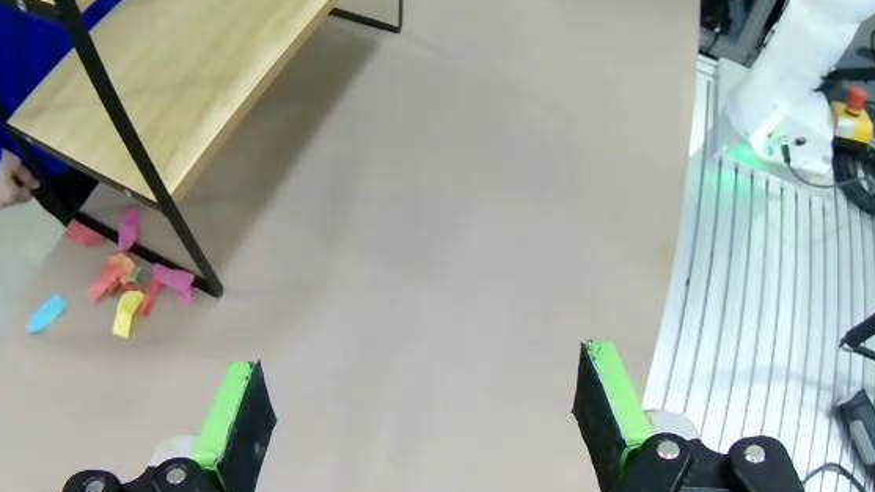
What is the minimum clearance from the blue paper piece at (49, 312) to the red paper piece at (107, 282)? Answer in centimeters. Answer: 3
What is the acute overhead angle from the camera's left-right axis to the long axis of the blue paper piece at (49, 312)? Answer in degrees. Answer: 55
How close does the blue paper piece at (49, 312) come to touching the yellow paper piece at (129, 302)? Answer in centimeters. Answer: 6
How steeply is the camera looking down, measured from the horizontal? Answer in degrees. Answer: 62
